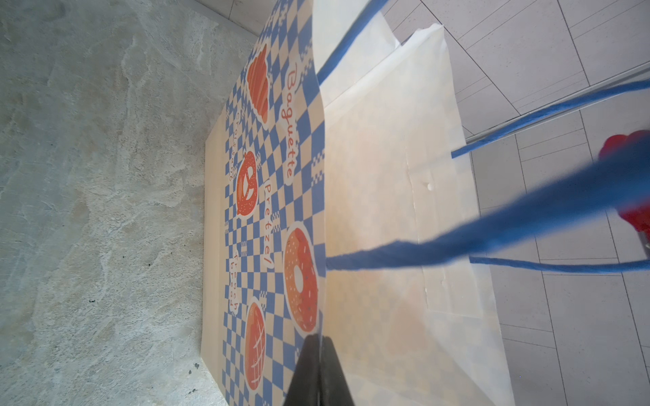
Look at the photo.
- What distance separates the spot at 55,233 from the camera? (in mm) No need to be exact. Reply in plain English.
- That's 232 mm.
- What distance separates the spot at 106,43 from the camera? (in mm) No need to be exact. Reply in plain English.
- That's 284 mm.
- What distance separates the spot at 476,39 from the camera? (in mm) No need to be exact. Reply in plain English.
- That's 472 mm.
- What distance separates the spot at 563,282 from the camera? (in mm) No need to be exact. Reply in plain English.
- That's 615 mm.
